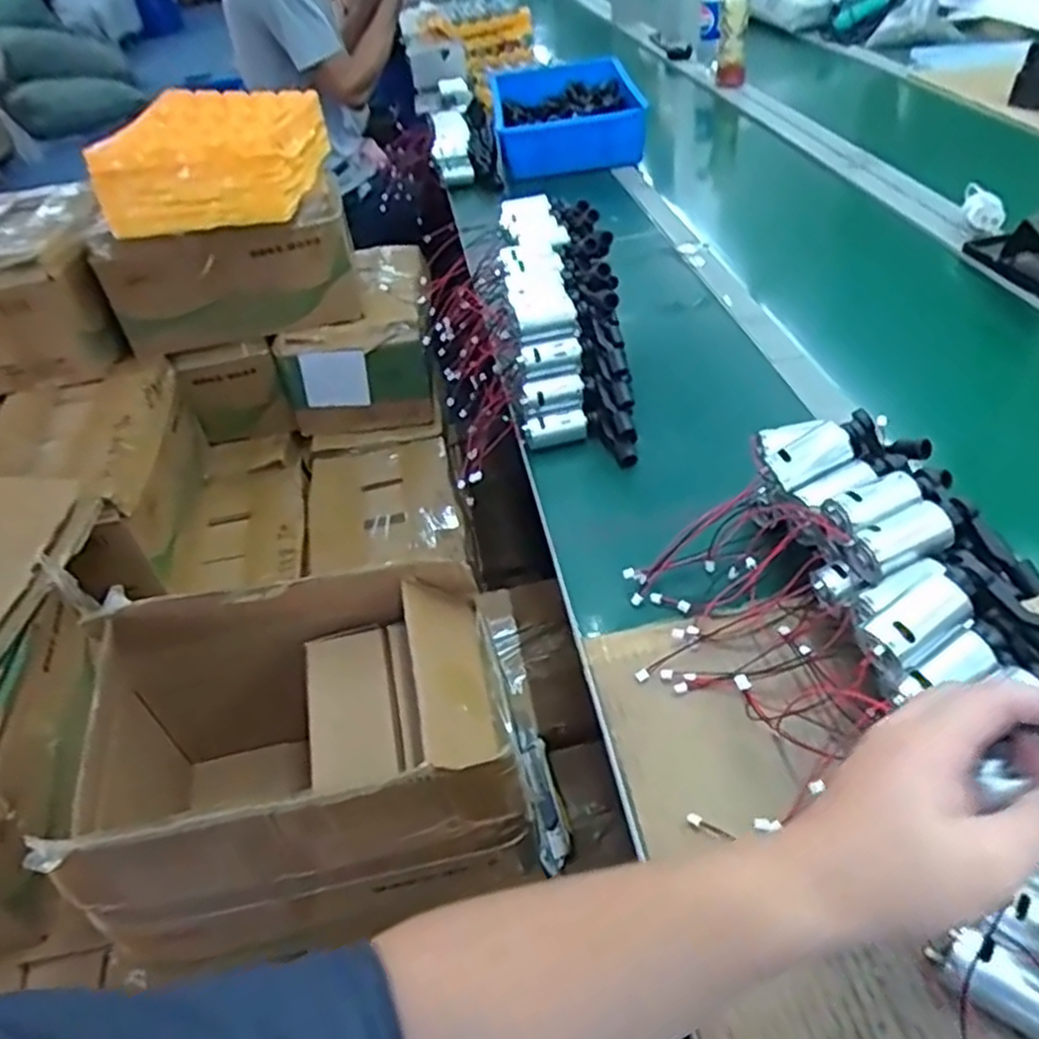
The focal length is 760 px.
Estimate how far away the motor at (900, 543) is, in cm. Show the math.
Edge pixels: (850, 566), (950, 517)
Actual size ≈ 7.5 cm
Apparent size = √((950 − 850)² + (566 − 517)²) = 111 px
Depth = focal length × actual size ÷ apparent size = 760 × 7.5 ÷ 111 = 51.4 cm
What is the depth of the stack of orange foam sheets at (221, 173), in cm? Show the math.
Edge pixels: (87, 171), (330, 145)
Actual size ≈ 33.9 cm
Apparent size = √((330 − 87)² + (171 − 145)²) = 244 px
Depth = focal length × actual size ÷ apparent size = 760 × 33.9 ÷ 244 = 105.6 cm
